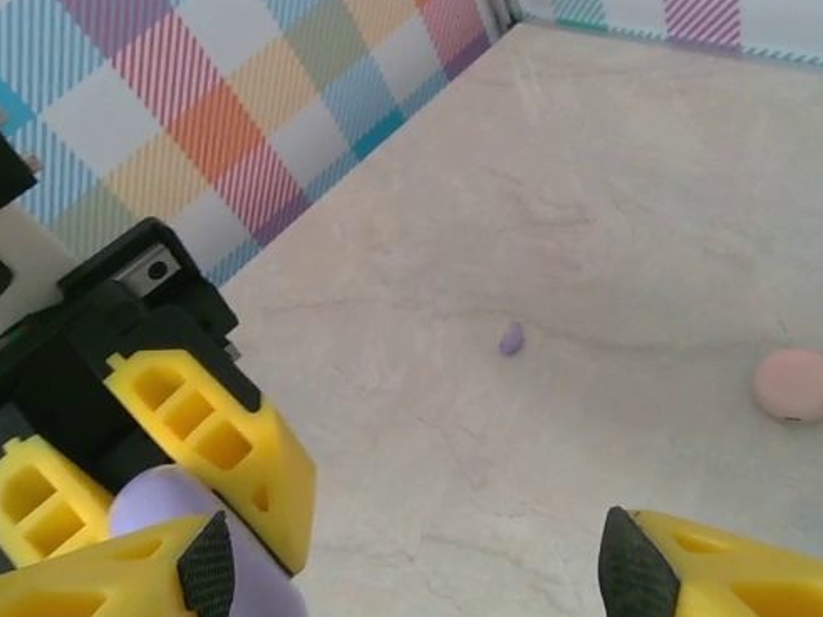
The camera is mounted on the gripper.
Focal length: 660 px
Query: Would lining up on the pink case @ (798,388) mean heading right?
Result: yes
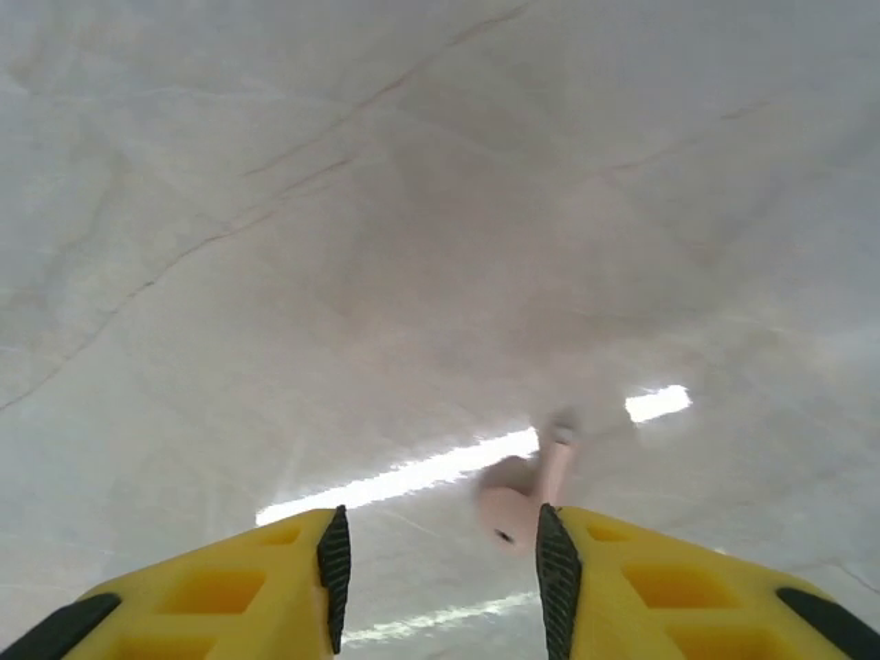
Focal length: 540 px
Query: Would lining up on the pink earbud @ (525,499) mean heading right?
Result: yes
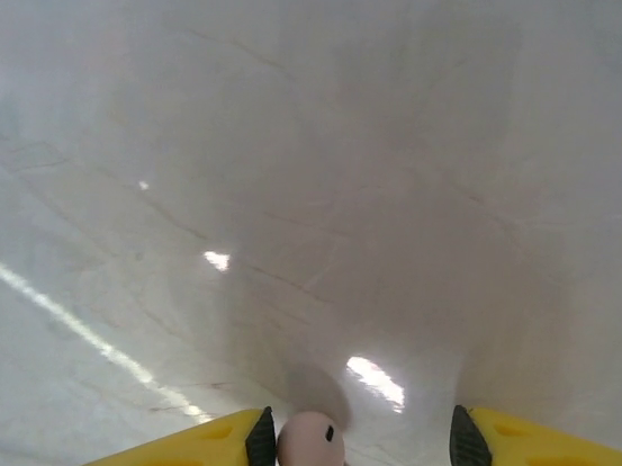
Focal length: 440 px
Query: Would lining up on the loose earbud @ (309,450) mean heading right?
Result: no
